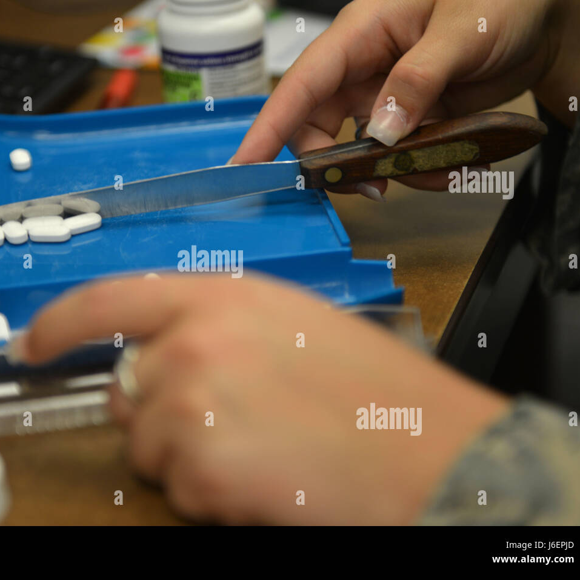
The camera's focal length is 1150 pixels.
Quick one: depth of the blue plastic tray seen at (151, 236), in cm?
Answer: 43.7cm.
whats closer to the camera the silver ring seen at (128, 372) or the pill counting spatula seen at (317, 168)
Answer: The silver ring.
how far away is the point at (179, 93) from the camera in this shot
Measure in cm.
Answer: 53.9cm.
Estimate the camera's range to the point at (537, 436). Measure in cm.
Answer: 32.5cm.
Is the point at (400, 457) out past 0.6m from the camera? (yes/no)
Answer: No.
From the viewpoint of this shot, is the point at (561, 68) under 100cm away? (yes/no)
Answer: Yes.
